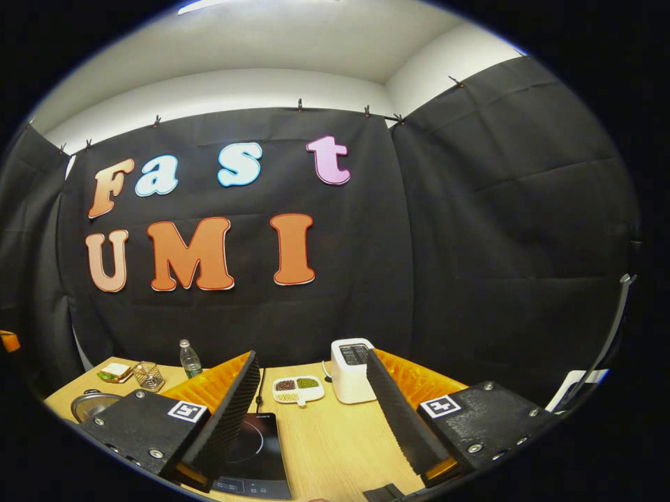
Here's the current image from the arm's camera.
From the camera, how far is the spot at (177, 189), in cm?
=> Around 76.7 centimeters.
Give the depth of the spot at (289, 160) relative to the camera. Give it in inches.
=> Looks like 37.4 inches.
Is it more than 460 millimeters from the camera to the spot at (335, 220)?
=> yes
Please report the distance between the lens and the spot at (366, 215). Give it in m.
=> Looks like 1.035 meters.
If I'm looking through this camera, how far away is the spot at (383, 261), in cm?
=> Close to 104.1 centimeters.
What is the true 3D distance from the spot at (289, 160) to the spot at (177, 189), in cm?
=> 54.2 centimeters or so.
